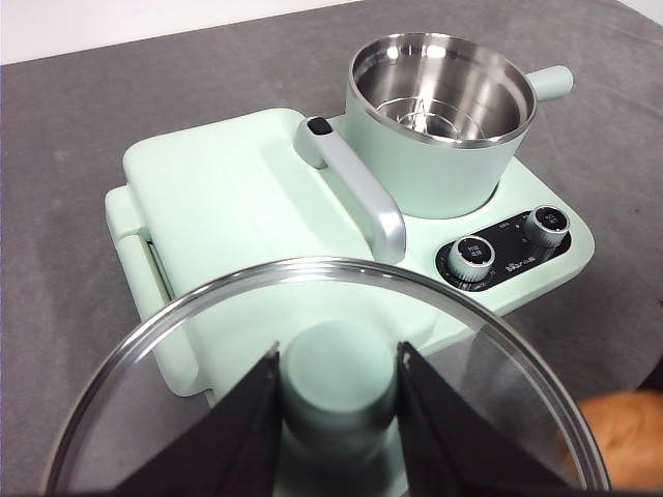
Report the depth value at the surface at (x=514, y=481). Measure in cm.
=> Roughly 6.7 cm.
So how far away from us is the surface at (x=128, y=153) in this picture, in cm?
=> Roughly 38.8 cm.
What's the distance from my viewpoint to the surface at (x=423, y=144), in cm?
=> Roughly 35.6 cm.
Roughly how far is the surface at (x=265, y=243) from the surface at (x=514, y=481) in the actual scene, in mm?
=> Roughly 287 mm.
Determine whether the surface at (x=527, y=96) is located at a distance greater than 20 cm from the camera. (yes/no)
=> Yes.
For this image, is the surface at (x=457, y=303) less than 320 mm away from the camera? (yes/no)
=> Yes.
